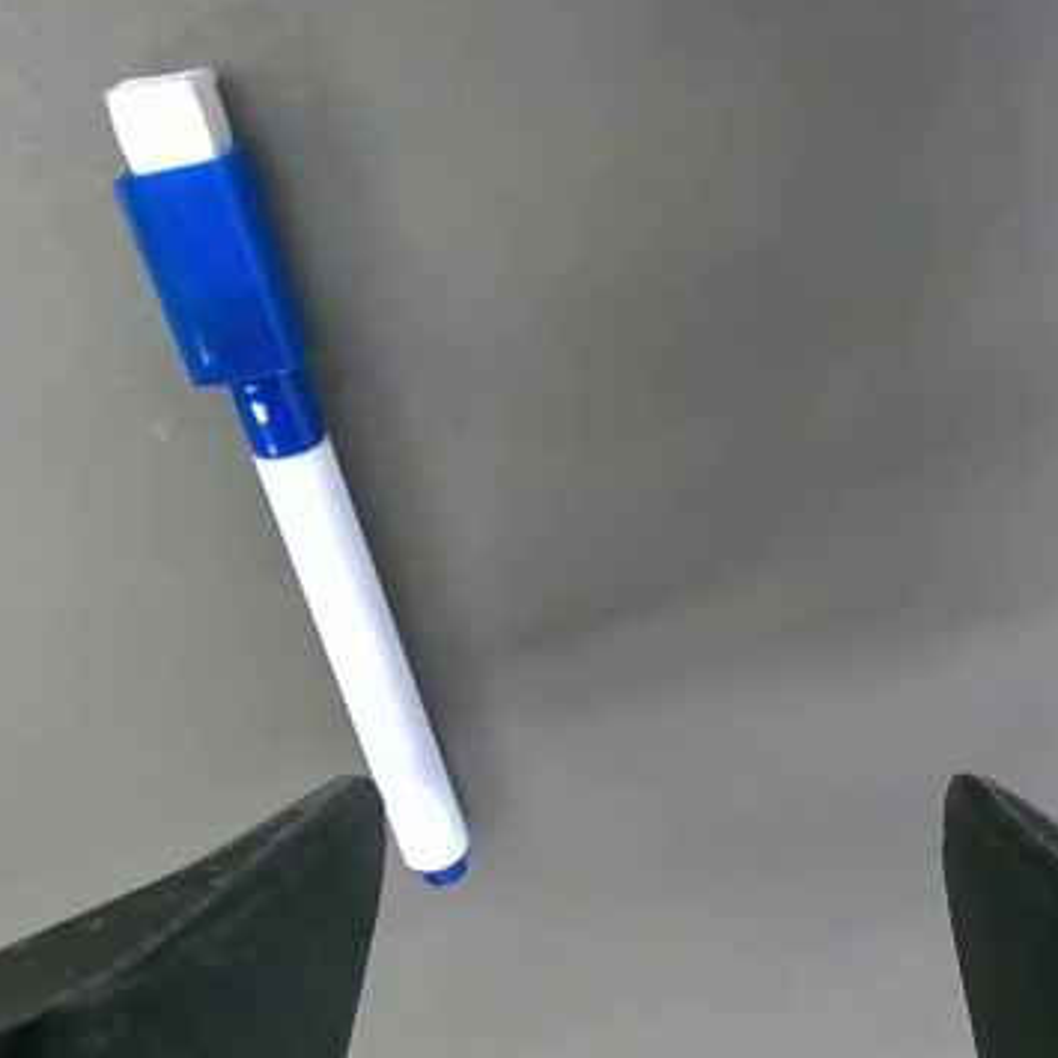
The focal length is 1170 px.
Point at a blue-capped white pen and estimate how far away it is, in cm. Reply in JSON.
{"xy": [192, 198], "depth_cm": 11.7}
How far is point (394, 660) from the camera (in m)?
0.155
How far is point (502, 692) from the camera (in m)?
0.167
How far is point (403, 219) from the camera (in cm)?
13.3
